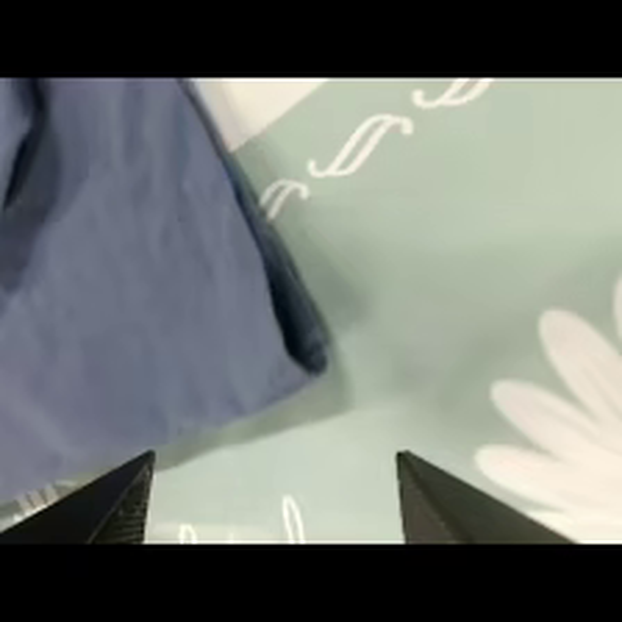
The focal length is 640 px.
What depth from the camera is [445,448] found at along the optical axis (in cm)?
19.6

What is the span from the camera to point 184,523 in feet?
0.962

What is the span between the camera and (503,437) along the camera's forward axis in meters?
0.184

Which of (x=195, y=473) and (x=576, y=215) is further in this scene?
(x=195, y=473)

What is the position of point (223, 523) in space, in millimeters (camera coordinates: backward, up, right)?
(-275, -77, -20)

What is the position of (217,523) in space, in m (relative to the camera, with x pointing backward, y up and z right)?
(-0.278, -0.078, -0.023)

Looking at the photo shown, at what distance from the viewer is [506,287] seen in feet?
0.559

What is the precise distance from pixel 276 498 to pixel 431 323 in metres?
0.102

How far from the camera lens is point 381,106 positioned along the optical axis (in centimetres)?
17.1

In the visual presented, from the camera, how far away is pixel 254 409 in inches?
9.31

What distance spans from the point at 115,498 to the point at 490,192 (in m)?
0.121

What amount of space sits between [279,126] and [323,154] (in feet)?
0.057

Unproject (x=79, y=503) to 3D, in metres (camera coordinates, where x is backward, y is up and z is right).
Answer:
(-0.150, -0.037, -0.045)

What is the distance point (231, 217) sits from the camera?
0.211 m

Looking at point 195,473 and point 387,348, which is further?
point 195,473

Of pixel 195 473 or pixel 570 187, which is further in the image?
pixel 195 473

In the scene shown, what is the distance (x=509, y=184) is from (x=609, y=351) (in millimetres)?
48

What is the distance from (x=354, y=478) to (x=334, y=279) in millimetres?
72

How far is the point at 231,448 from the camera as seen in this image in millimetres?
256

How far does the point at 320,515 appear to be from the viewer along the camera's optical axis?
238 millimetres

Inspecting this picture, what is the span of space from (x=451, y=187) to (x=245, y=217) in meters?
0.070
